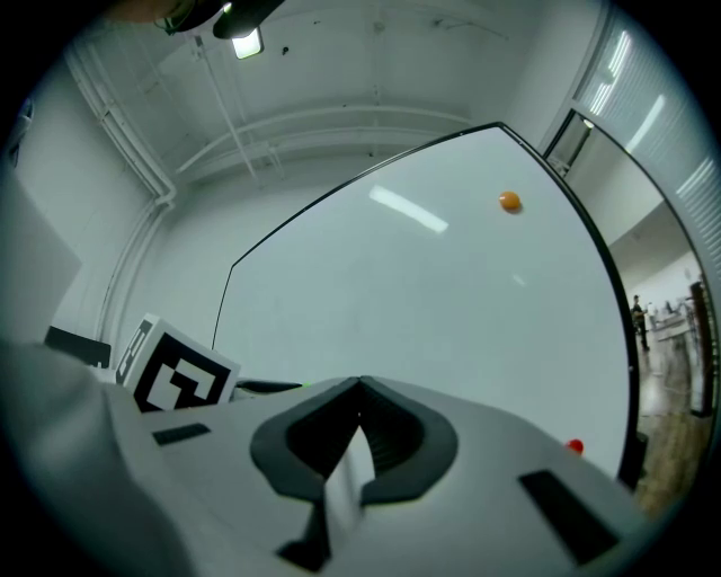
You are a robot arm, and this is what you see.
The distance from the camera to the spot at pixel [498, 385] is 5.2 inches.
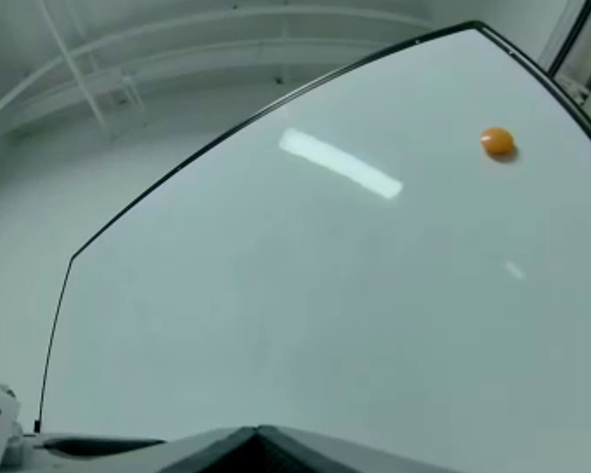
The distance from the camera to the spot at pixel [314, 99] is 15.2 inches.
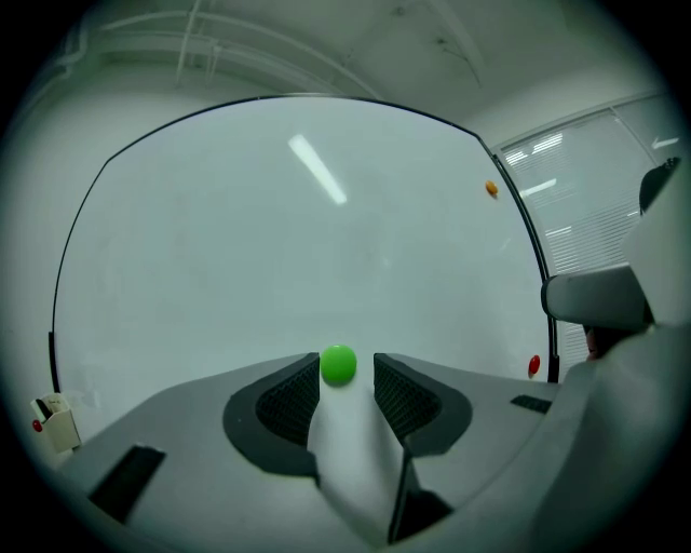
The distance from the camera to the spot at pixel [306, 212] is 6.3 inches.
